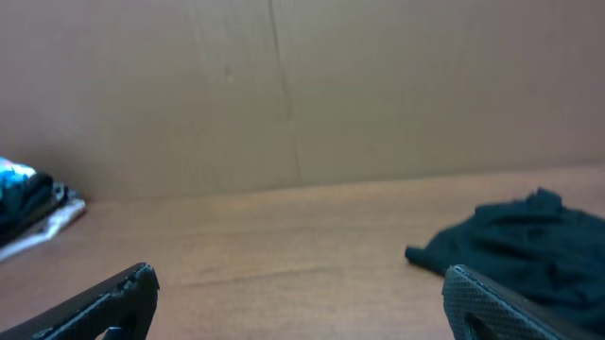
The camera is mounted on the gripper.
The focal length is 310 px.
Input: dist the spot at [132, 275] to the spot at [467, 206]? (in centimeters)
Output: around 52.1 cm
Input: dist the spot at [218, 220] to the spot at [526, 165]? (in centimeters)
Output: around 60.1 cm
Input: dist the spot at [584, 159] to the spot at [161, 63]? (in centimeters)
Output: around 82.3 cm
Input: Depth estimate for the spot at [132, 275], please. (in centimeters)
Output: around 8.2 cm
Input: The spot at [467, 206] or the spot at [218, 220]: which one is nearer the camera?
Output: the spot at [467, 206]
Input: does the spot at [584, 159] sit further than 30 cm away from the lens
Output: yes
Input: Work out how far the spot at [526, 165] is from the camera's viewpoint. (in centimeters)
Output: around 59.2 cm
